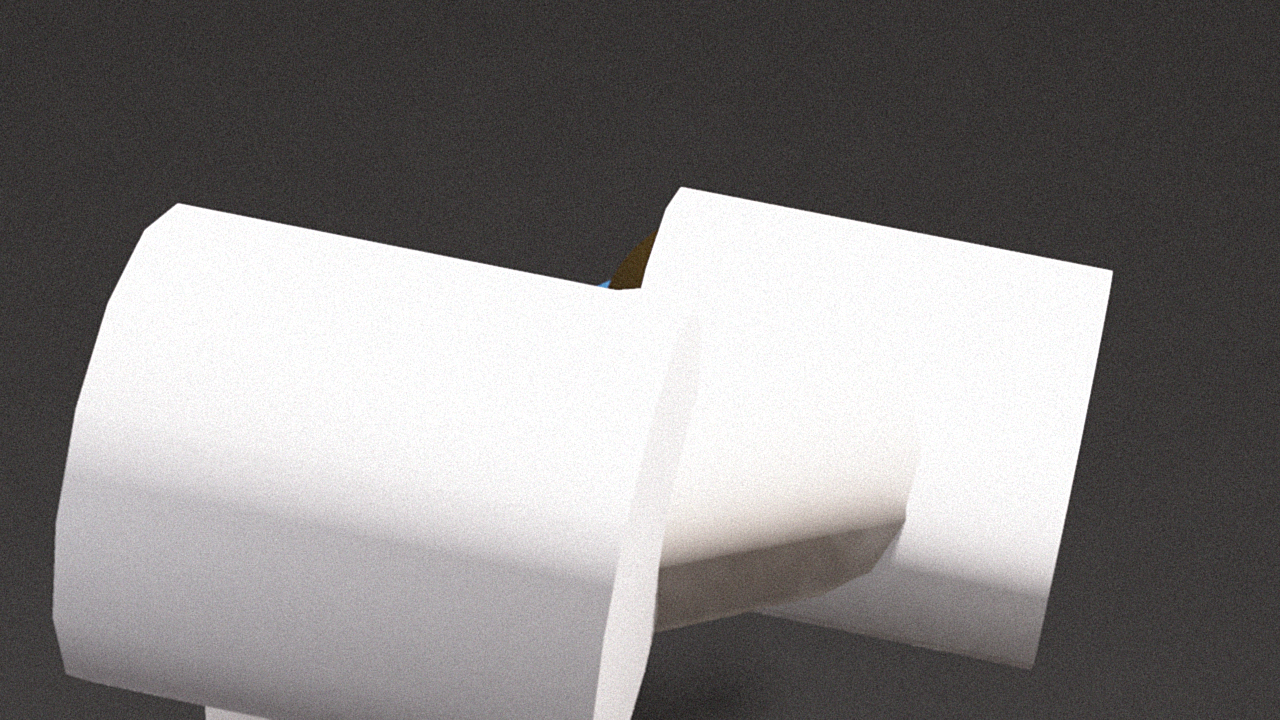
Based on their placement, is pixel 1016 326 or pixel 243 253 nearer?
pixel 243 253

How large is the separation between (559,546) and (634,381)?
0.040 metres

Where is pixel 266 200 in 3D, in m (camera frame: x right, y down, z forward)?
(-0.185, -0.079, 1.752)

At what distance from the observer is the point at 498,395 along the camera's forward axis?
74.3 cm

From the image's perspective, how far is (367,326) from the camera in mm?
754

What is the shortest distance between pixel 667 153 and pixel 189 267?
3.432 ft

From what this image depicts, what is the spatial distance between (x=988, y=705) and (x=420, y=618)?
827 millimetres

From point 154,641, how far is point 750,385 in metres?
0.168

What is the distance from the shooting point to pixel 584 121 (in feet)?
5.954

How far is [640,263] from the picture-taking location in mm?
1098

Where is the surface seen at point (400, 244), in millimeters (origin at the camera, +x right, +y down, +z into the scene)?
(-117, -57, 1735)

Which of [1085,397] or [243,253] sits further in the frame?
[1085,397]

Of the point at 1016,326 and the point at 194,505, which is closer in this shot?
the point at 194,505

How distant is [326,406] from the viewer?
2.438ft

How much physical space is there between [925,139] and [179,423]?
1114mm

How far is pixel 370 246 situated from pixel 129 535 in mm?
88

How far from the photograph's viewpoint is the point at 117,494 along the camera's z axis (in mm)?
745

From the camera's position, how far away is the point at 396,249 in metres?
0.787

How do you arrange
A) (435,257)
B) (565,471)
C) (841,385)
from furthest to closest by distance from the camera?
(841,385), (435,257), (565,471)

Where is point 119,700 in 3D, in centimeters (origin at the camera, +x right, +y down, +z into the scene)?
(-22.1, 14.5, 150.6)

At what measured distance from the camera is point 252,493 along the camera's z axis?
741 millimetres

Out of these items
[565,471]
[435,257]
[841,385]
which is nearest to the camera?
[565,471]

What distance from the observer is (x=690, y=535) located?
2.702 feet
